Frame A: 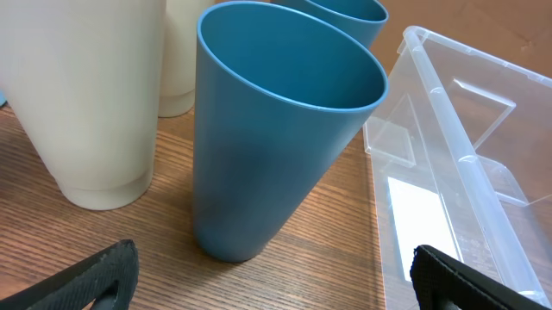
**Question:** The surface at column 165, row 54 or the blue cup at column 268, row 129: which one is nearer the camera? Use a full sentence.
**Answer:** Between the surface at column 165, row 54 and the blue cup at column 268, row 129, the lens is nearest to the blue cup at column 268, row 129.

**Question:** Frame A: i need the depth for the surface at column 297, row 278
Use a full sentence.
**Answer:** The photo places the surface at column 297, row 278 at a depth of 9.0 in.

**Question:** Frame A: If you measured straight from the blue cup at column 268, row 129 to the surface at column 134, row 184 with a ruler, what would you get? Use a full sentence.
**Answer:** The surface at column 134, row 184 lies at a distance from the blue cup at column 268, row 129 of about 6.0 in.

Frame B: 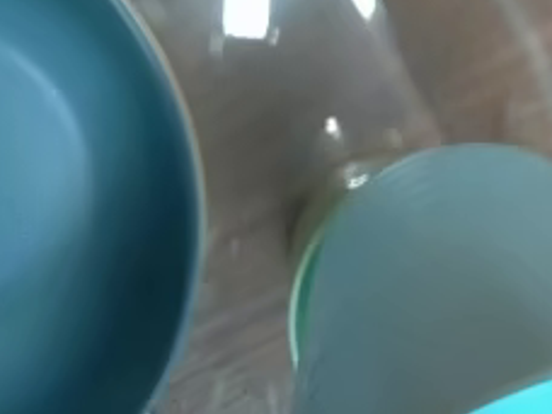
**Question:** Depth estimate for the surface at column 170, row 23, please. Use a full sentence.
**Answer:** The distance from the camera to the surface at column 170, row 23 is 10.4 in.

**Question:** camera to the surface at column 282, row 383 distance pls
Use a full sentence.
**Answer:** From where the picture was taken, the surface at column 282, row 383 is about 11.3 in away.

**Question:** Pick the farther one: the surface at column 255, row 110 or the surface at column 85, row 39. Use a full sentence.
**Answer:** Of the surface at column 255, row 110 and the surface at column 85, row 39, the one with the larger depth is the surface at column 255, row 110.

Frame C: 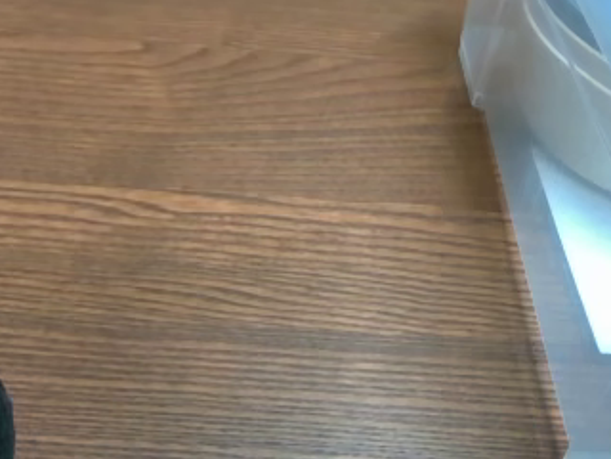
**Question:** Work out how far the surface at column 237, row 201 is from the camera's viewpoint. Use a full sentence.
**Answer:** The photo places the surface at column 237, row 201 at a depth of 11.7 in.

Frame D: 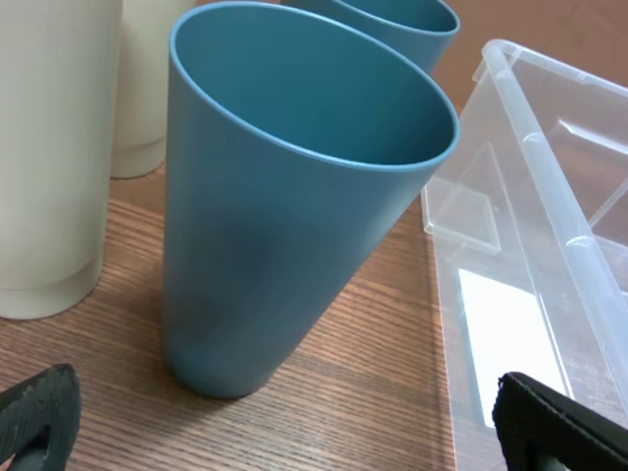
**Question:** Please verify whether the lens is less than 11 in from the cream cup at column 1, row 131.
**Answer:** Yes

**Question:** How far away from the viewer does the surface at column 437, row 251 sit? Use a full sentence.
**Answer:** The range from the camera to the surface at column 437, row 251 is 13.4 in.

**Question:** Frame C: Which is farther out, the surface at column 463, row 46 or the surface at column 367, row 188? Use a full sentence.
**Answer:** Between the surface at column 367, row 188 and the surface at column 463, row 46, the one that lies farther from the camera is the surface at column 463, row 46.

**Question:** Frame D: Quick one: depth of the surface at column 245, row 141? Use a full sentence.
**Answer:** Judging by eye, the surface at column 245, row 141 is 4.0 in from the camera.

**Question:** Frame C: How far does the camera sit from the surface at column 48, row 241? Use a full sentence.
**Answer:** The z-distance from the camera to the surface at column 48, row 241 is 10.7 in.

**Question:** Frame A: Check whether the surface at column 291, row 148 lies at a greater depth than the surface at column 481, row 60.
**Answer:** No

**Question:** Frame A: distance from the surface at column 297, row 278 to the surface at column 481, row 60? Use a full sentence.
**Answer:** The actual distance between the surface at column 297, row 278 and the surface at column 481, row 60 is close to 13.4 in.

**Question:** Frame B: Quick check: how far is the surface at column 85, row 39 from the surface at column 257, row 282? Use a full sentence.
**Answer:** The actual distance between the surface at column 85, row 39 and the surface at column 257, row 282 is close to 4.1 in.

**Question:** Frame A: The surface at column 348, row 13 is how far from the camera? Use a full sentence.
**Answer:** The camera is separated from the surface at column 348, row 13 by 9.6 in.

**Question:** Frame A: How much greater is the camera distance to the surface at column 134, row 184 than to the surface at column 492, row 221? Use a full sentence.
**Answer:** The front-to-back separation from the surface at column 492, row 221 back to the surface at column 134, row 184 is 2.8 in.

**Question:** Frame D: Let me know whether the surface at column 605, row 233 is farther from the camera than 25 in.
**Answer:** No

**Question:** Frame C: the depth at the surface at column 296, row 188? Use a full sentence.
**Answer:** The surface at column 296, row 188 has a depth from the camera of 12.0 in.

